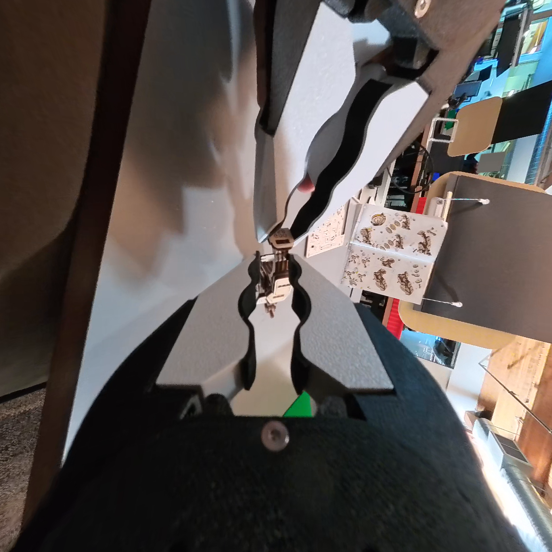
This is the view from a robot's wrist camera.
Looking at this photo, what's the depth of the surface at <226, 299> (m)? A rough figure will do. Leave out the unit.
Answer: 0.09
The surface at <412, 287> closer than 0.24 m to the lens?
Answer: nope
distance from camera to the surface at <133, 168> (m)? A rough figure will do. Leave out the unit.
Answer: 0.11
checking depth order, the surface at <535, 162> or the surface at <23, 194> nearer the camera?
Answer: surface at <23, 194>
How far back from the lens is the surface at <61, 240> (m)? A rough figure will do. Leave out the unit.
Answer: 0.10
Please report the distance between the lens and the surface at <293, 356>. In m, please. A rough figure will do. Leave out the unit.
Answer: 0.08
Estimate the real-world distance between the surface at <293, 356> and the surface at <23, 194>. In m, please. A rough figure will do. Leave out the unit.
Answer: 0.11
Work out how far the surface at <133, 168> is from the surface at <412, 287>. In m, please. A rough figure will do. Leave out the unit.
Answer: 0.50
